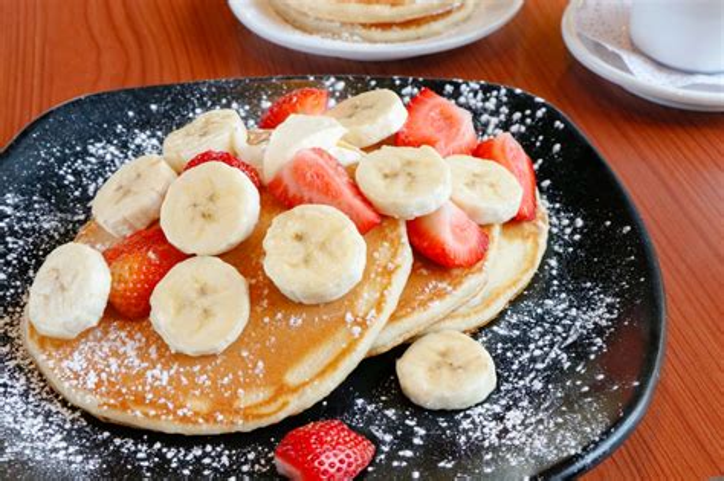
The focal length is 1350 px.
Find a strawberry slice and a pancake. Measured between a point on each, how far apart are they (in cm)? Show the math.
Strawberry slice: at (323, 187), depth ≈ 42.6 cm
Pancake: at (246, 367), depth ≈ 40.6 cm
Gap in the image plane ≈ 5.9 cm
Depth gap = 42.6 − 40.6 = 2.0 cm
Distance = √(gap in the image plane² + depth gap²) = √(5.9² + 2.0²) = 6.2 cm
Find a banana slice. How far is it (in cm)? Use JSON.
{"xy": [313, 254], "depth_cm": 41.1}
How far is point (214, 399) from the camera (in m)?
0.40
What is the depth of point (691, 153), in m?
0.55
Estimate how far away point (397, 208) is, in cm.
42.7
